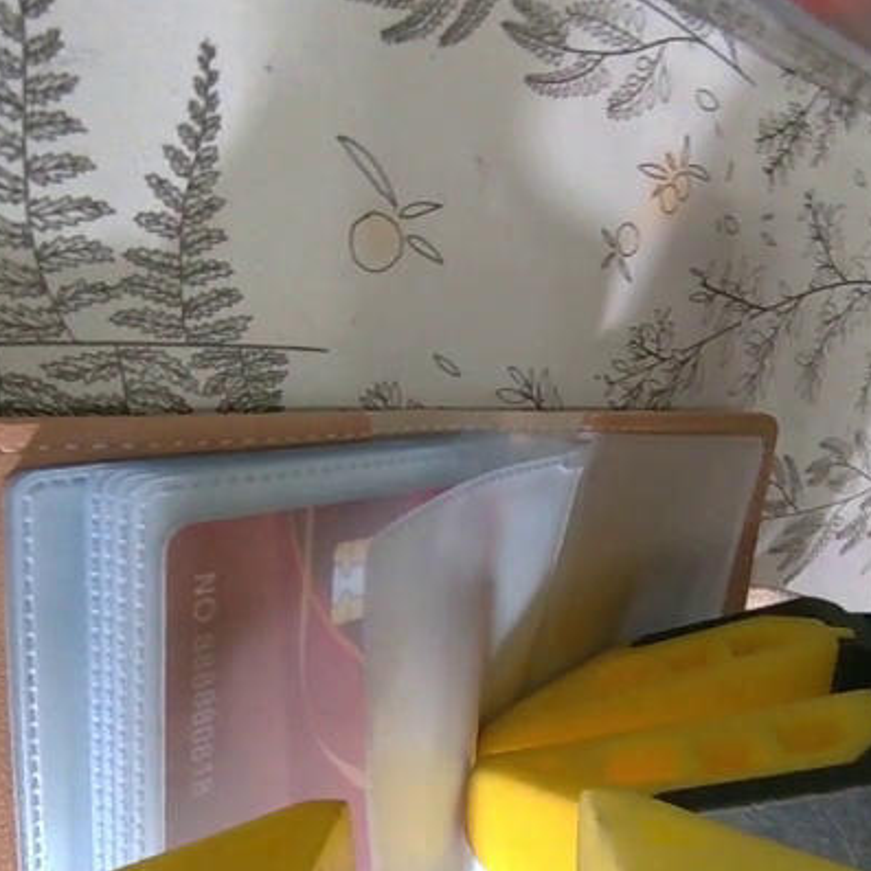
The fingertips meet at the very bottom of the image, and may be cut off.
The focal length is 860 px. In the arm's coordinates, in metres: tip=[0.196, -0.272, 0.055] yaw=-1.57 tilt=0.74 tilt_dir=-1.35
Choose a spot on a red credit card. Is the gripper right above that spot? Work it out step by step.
Red credit card: at (268, 657)
Where the gripper would land: (316, 730)
Gap right in the picture ≈ -0.006 m
Gap up in the picture ≈ 0.013 m
Picture right, in the arm's axes = (cos(yaw), sin(yaw)) = (cos(-1.57), sin(-1.57)) = (0.001, -1.000)
Picture up, in the arm's axes = (-sin(yaw), cos(yaw)) = (1.000, 0.001)
Move = gap right * picture right + gap up * picture up = -0.006 * (0.001, -1.000) + 0.013 * (1.000, 0.001) = (0.013, 0.006) m
New position = tip + move = (0.196, -0.272) + (0.013, 0.006) = (0.209, -0.266) m
Length of the move = sqrt(0.013^2 + 0.006^2) = 0.014 m
Lined up (within 0.02 m)? 0.014 < 0.02, so yes
